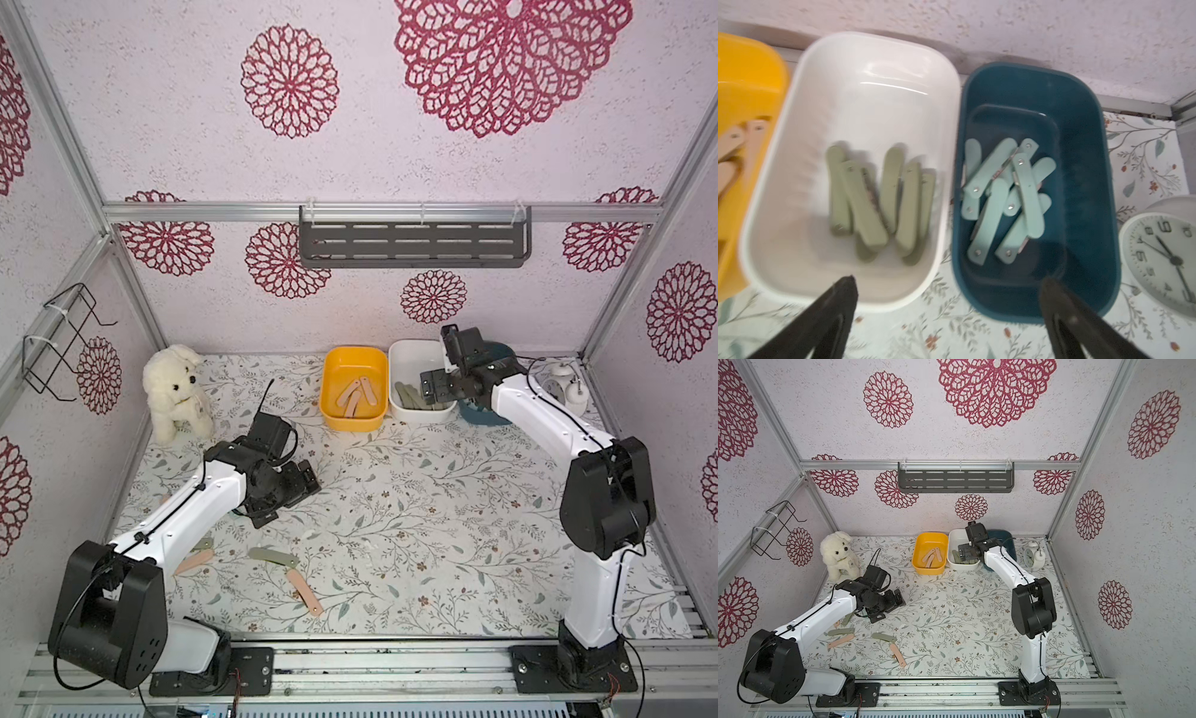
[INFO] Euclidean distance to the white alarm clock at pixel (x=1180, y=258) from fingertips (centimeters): 25.9
